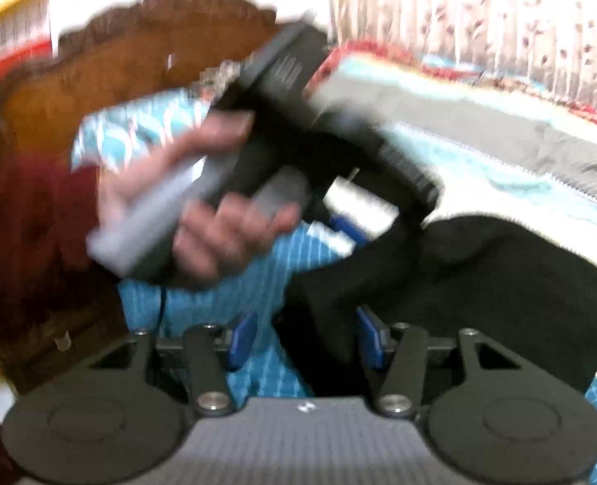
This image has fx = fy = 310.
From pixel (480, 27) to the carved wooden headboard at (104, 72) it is 145 cm.
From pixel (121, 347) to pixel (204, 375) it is 3 cm.
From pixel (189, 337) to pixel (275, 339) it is 17 cm.
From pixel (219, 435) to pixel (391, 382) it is 4 cm.
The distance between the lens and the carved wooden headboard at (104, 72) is 79 cm.
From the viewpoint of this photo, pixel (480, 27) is 87 cm away.
